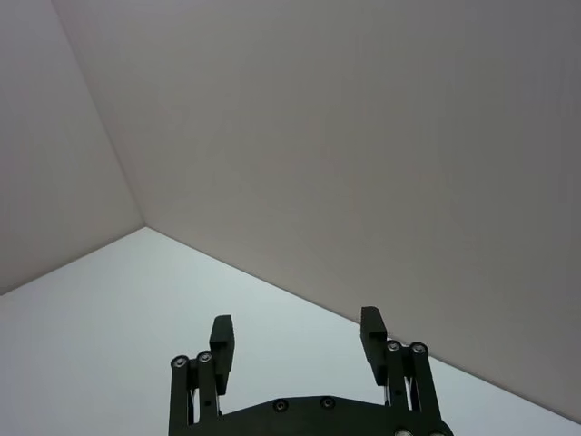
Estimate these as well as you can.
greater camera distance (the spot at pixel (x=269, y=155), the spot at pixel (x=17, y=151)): The spot at pixel (x=17, y=151)
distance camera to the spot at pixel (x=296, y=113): 38.8 centimetres
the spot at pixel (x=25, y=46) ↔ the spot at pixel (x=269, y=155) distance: 54.8 centimetres
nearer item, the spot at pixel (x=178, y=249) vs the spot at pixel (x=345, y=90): The spot at pixel (x=345, y=90)
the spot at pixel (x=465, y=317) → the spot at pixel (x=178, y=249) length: 52.5 centimetres
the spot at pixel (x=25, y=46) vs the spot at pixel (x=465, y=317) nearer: The spot at pixel (x=465, y=317)
